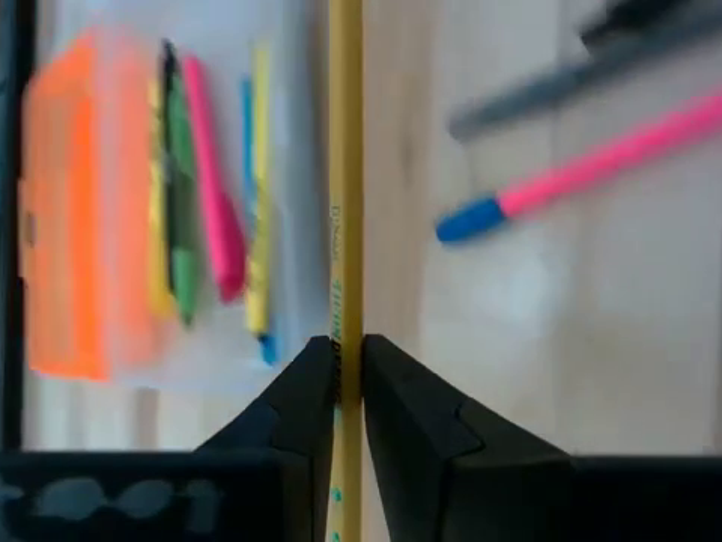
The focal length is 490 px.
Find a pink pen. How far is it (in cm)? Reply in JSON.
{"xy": [220, 220], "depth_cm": 23.7}
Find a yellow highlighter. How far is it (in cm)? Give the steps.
Position in the image: (256, 270)
Edge pixels: (256, 336), (261, 45)
Size in the image = sqrt((261 - 256)^2 + (336 - 45)^2) = 291 px
Actual size: about 12.1 cm
Distance = focal length * actual size / size in the image = 490 * 12.1 / 291 = 20.4 cm
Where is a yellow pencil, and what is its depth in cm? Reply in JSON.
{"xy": [346, 235], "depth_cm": 9.8}
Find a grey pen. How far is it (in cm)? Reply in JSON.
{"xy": [557, 85], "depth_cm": 14.8}
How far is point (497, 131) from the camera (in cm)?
16.5
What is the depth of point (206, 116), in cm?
25.5
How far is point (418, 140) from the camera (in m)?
0.18
